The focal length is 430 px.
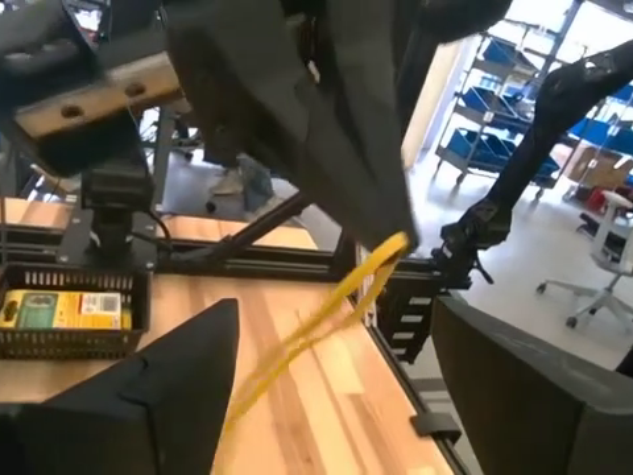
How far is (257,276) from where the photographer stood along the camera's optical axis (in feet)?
2.20

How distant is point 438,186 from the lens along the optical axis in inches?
166.56

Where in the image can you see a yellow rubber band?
(313, 331)

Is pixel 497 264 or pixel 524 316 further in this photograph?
pixel 497 264

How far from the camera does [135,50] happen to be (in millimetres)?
129

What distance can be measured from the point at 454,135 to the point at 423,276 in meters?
3.96

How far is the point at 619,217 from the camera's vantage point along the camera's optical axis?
2643 mm

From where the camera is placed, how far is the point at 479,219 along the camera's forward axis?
755mm

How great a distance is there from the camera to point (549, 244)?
3.81 m

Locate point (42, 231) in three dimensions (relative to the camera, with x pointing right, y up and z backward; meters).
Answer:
(-0.385, 0.008, -0.583)

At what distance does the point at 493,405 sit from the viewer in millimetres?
81

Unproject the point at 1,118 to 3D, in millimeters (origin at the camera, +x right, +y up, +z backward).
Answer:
(-89, 34, -117)

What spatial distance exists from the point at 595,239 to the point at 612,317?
0.67 meters

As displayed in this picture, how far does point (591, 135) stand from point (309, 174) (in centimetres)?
562.1

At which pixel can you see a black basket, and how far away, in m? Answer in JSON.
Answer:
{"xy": [56, 346], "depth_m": 0.419}

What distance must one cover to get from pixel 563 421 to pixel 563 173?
5.47m

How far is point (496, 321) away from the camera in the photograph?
9.0 cm

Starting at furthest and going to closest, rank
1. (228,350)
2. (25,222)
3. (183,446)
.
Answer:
(25,222) > (228,350) > (183,446)

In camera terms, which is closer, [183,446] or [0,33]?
[183,446]
